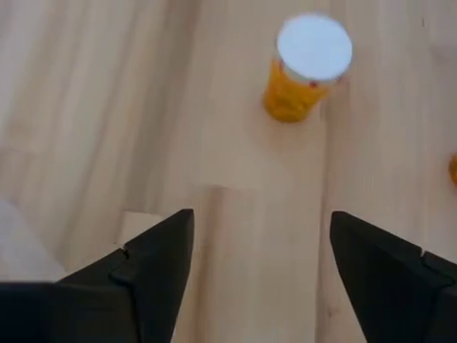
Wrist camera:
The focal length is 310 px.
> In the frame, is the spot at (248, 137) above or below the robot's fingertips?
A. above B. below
A.
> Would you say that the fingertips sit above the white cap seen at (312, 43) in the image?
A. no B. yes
A.
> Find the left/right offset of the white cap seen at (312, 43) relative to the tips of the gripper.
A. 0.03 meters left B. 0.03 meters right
B.
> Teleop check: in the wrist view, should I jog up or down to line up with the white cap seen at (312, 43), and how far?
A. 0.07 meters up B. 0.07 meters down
A.
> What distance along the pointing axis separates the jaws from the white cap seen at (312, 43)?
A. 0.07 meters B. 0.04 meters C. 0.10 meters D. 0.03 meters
C.
